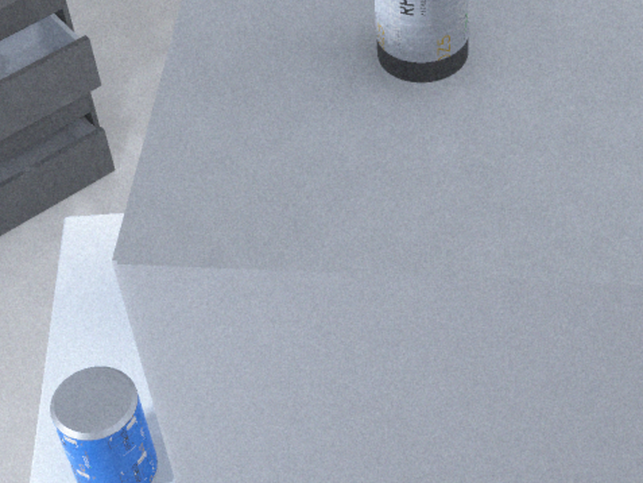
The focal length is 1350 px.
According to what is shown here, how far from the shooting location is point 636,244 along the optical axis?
0.666 meters

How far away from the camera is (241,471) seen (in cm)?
82.1

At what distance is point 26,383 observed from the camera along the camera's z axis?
2.040 metres

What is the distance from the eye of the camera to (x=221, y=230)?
69.1cm

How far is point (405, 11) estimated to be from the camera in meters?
0.718

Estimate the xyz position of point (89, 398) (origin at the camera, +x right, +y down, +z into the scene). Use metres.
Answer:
(-0.193, 0.131, 1.121)

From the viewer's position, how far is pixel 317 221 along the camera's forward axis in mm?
690

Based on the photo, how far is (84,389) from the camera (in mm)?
1128

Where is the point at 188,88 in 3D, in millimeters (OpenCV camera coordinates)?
(-75, -86, 764)

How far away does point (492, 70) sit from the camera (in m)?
0.756

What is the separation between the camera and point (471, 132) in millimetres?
725
